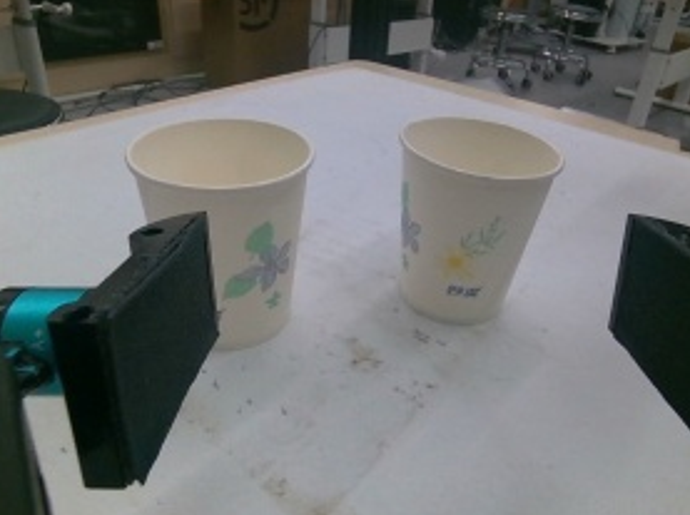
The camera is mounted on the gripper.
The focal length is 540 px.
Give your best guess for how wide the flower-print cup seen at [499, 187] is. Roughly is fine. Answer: 6 centimetres
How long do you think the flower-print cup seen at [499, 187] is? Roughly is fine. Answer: 10 centimetres
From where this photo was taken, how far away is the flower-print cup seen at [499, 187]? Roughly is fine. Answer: 21 centimetres
